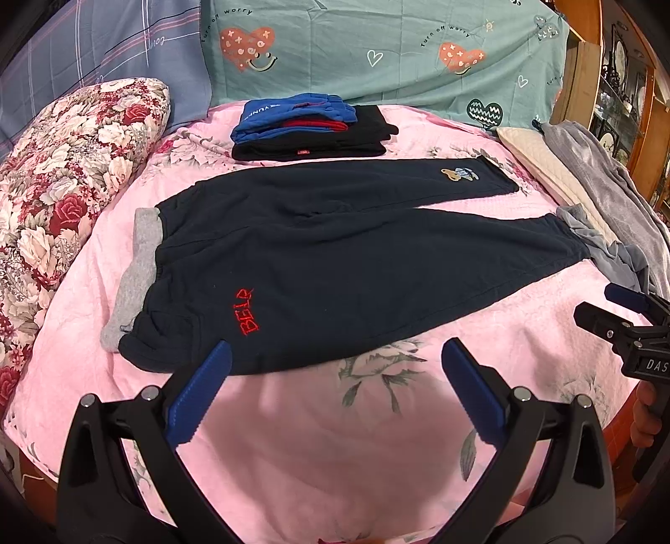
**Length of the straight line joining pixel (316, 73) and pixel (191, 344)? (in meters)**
That's roughly 0.680 m.

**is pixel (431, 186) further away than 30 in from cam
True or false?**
false

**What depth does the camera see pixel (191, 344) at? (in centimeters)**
Pixel (191, 344) sits about 16.8 cm away.

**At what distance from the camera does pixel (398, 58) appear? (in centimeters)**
Close to 51.0 cm.

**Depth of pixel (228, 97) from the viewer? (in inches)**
Its depth is about 22.6 in.

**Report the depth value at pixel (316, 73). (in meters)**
0.540 m, roughly.

